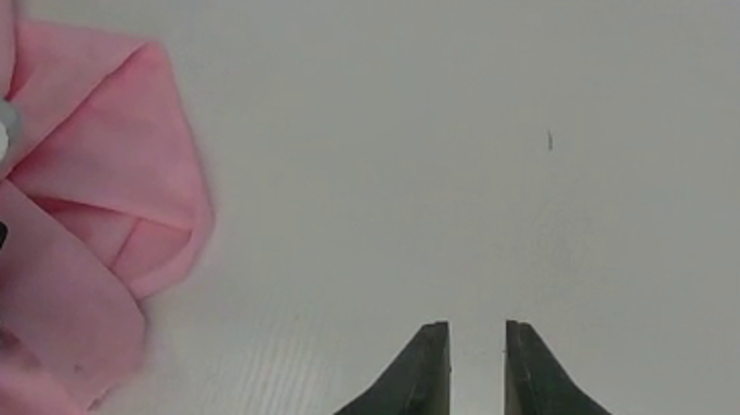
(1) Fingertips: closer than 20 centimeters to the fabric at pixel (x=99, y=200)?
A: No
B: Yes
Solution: A
